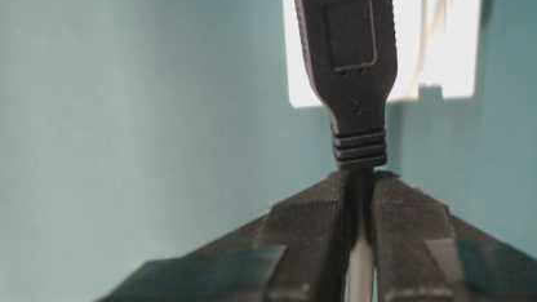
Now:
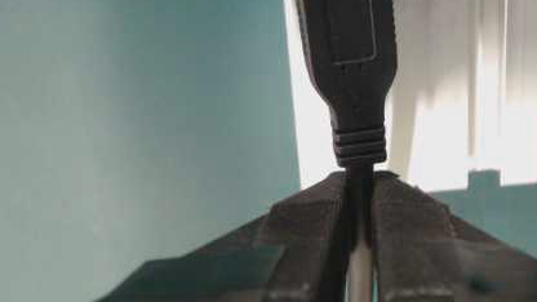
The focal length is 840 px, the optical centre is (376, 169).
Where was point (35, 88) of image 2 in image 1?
[75, 12]
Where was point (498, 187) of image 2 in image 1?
[442, 99]
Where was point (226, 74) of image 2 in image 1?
[228, 4]
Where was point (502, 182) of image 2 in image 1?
[444, 95]
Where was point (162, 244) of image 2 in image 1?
[174, 137]
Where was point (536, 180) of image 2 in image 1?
[471, 93]
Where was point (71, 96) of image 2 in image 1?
[104, 19]
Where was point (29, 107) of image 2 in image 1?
[70, 27]
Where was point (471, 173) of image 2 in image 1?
[421, 88]
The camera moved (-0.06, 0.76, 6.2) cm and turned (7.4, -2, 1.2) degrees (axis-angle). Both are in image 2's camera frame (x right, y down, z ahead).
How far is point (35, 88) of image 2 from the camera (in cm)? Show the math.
Same point in image 1: (75, 12)
Lens distortion: small
Without the rotation = (75, 12) rotated by (-7.4, 2, -1.2) degrees = (110, 129)
Parallax in x = 110 - 35 = 75 px
Pixels from centre = 110 - 376 = -266 px
Depth = (focal length · move right - pixels from centre · move ahead) / parallax = (840 · (-0.06) - (-266) · 6.2) / 75 = (-50.4 - (-1649.2)) / 75 = 1598.8 / 75 = 21.3 cm
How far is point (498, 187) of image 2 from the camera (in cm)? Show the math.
Same point in image 1: (442, 99)
Lens distortion: small
Without the rotation = (442, 99) rotated by (-7.4, 2, -1.2) degrees = (471, 206)
Parallax in x = 471 - 498 = -27 px
Pixels from centre = 471 - 376 = 95 px
Depth = (focal length · move right - pixels from centre · move ahead) / parallax = (840 · (-0.06) - 95 · 6.2) / (-27) = (-50.4 - 589) / (-27) = -639.4 / (-27) = 23.7 cm
